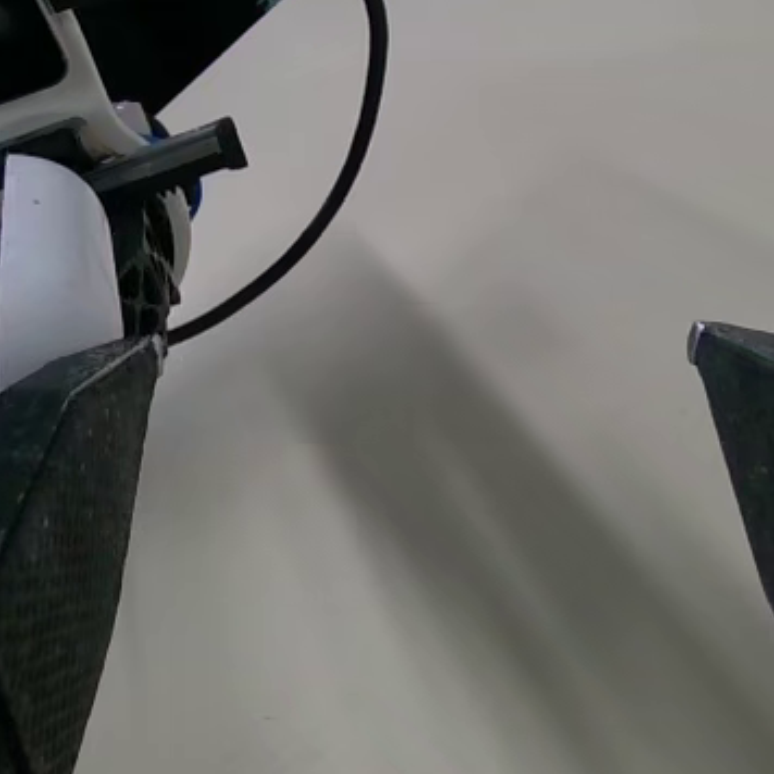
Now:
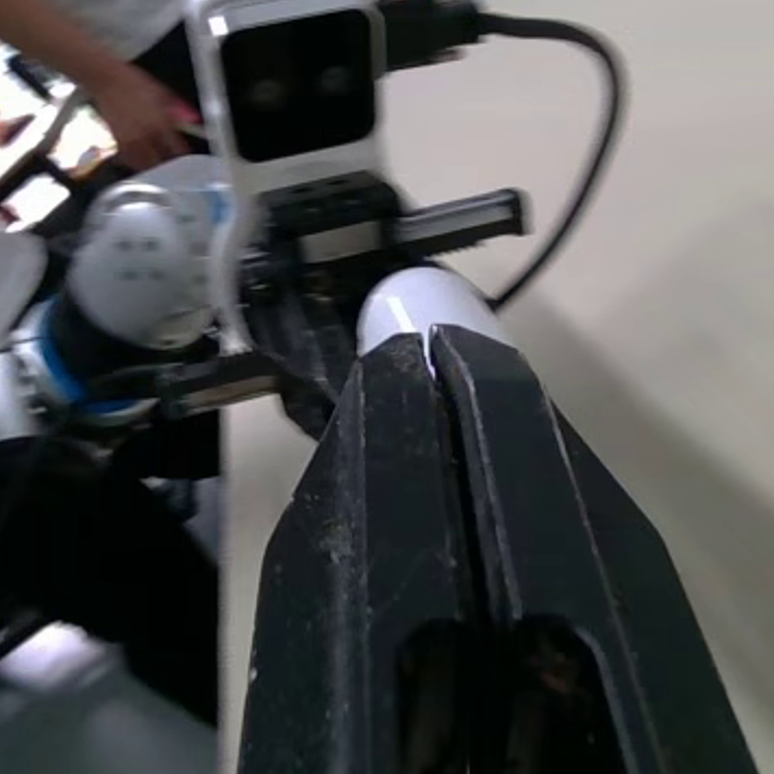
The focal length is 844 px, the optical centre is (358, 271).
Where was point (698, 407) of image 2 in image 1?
[514, 372]
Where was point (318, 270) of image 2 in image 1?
moved
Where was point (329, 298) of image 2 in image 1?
hidden
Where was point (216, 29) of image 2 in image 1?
moved
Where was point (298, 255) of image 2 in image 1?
moved
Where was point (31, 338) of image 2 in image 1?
out of view
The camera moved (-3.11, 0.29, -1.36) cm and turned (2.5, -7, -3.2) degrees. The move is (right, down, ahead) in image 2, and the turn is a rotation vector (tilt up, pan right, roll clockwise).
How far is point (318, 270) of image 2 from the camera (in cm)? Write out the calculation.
Same point in image 1: it moved, so can't triangulate
Depth by eye ≈ 21.5 cm
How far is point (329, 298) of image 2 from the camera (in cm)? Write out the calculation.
Same point in image 1: hidden, so can't triangulate
Depth by eye ≈ 21.1 cm
